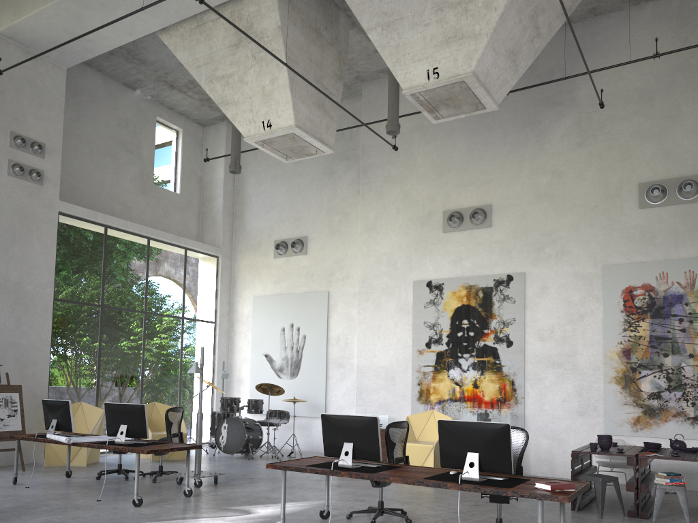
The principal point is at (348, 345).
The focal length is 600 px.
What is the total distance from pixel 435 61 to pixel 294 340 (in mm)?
7822

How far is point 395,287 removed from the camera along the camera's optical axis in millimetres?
12956

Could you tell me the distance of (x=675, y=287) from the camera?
10.2 metres

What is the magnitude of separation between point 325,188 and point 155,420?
6763 millimetres

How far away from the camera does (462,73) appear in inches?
330

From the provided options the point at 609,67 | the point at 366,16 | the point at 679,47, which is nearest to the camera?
the point at 366,16

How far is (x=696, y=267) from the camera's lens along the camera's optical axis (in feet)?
32.8

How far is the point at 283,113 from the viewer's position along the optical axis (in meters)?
9.87

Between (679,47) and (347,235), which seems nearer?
(679,47)

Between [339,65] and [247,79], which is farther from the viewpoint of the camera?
[339,65]

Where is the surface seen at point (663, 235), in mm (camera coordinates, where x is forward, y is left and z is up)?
(10318, -5421, 1876)

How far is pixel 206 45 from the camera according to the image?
10324mm

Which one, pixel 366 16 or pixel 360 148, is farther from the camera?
pixel 360 148

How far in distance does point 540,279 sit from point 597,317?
1262mm

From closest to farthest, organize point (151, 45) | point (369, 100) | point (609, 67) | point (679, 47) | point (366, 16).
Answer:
point (366, 16) < point (609, 67) < point (679, 47) < point (151, 45) < point (369, 100)

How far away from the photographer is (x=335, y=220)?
14441 millimetres

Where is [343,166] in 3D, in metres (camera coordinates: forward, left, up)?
(14.44, 0.14, 4.30)

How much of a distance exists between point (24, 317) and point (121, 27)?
218 inches

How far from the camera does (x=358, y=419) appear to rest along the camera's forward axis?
6.27m

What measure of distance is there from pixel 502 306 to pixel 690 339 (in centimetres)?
327

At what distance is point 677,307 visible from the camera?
1012 cm

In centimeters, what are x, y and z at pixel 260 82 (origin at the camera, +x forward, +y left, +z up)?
(995, 148, 437)

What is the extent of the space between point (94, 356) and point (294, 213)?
17259 mm
